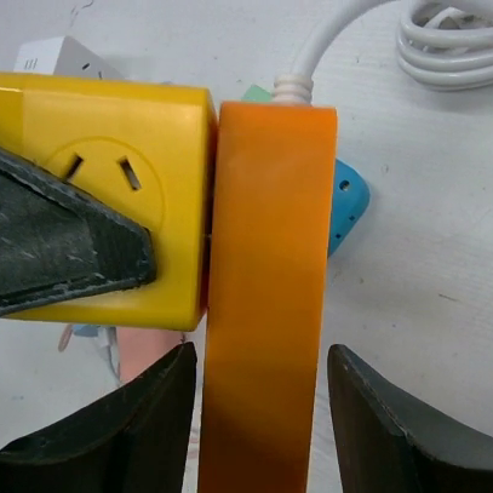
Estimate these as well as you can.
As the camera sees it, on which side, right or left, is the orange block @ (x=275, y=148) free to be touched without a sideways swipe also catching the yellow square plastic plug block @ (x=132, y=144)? right
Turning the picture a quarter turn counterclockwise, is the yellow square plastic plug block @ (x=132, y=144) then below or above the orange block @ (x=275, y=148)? below
